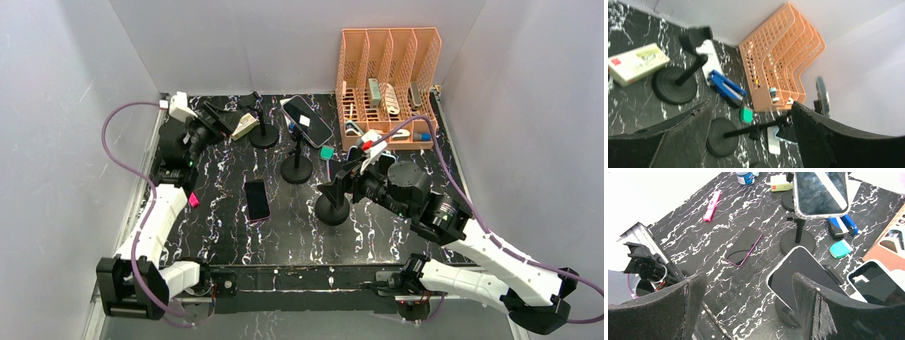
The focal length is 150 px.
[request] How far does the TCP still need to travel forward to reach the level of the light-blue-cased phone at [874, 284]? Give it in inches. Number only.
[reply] 2.9
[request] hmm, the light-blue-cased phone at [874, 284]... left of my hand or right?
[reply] right
